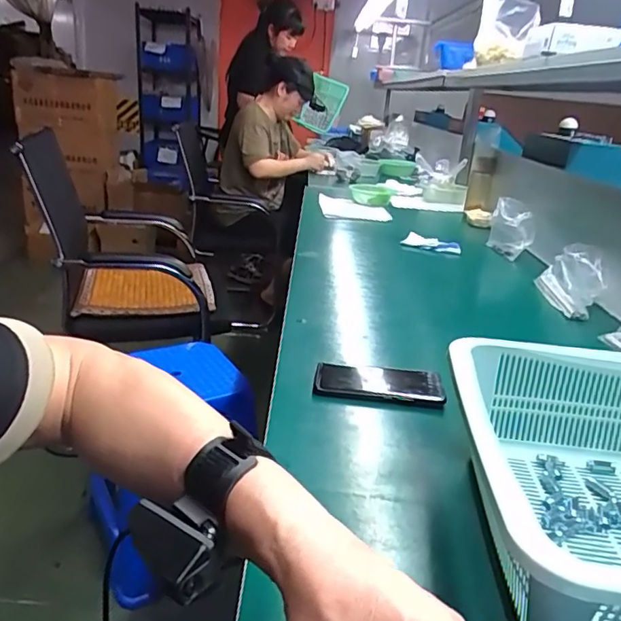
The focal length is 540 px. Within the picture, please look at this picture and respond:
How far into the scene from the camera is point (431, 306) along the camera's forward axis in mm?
1452

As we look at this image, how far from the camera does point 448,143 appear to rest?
2.343 metres

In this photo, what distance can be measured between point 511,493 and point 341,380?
36.1 cm

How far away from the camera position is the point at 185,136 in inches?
94.77

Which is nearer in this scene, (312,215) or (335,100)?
(312,215)

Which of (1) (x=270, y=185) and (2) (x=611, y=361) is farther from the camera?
(1) (x=270, y=185)

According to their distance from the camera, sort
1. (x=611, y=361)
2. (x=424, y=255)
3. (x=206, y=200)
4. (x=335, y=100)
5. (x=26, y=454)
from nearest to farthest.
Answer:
1. (x=611, y=361)
2. (x=424, y=255)
3. (x=26, y=454)
4. (x=206, y=200)
5. (x=335, y=100)

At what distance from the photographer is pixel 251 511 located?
0.299 m

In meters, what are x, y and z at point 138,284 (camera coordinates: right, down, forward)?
(-0.590, -0.090, 1.853)

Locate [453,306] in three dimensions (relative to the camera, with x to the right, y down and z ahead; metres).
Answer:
(0.367, -0.011, 1.385)

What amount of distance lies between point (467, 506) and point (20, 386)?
382 millimetres

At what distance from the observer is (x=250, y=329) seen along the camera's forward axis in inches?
102.26

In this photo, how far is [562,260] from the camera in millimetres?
1127

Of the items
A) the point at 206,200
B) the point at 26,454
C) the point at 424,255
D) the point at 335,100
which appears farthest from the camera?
the point at 335,100

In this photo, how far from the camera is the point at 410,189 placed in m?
2.067

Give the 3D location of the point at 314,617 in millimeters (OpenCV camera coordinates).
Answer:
(2, 148, 260)

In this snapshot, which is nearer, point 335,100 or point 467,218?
point 467,218

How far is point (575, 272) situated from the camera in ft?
3.600

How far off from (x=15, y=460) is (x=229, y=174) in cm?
147.6

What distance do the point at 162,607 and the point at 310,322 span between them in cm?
79.7

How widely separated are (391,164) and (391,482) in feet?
7.275

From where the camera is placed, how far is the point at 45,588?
1.284 meters

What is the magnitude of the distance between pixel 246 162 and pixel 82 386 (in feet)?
6.717
